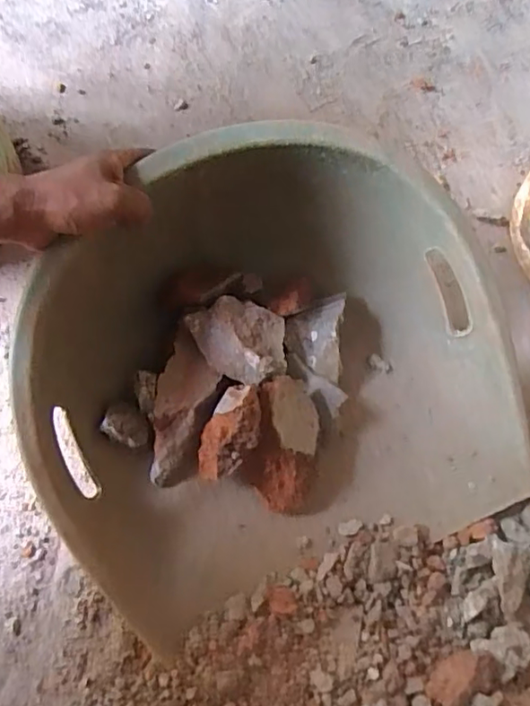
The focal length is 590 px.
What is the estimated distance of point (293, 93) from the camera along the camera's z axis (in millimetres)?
733

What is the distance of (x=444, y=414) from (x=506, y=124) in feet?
1.360

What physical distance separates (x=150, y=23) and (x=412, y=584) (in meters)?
0.736

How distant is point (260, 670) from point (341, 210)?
0.404 m

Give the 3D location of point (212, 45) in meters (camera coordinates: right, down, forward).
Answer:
(-0.069, -0.404, 0.763)

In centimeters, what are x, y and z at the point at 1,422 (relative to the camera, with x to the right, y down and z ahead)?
(-25.8, 6.7, 57.9)

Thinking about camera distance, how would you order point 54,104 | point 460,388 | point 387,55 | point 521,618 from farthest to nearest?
point 387,55
point 54,104
point 460,388
point 521,618

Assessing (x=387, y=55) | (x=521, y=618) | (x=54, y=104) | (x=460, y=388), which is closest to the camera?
(x=521, y=618)

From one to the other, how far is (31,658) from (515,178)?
730mm

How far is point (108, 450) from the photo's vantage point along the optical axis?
0.537 metres

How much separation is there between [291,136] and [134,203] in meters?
0.148

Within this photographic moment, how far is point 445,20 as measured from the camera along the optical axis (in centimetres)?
84.4

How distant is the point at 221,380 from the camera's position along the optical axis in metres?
0.547

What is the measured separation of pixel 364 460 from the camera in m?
0.571

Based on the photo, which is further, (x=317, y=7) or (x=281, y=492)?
(x=317, y=7)

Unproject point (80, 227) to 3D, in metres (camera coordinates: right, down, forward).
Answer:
(-0.140, -0.095, 0.443)

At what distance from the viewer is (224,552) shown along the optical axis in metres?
0.533

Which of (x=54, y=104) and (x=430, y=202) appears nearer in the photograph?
(x=430, y=202)

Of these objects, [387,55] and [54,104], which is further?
[387,55]

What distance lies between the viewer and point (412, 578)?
1.727 ft

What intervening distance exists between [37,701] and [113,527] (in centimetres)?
14.4

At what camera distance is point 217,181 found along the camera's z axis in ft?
1.730

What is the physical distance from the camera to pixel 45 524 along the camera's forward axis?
54.5cm
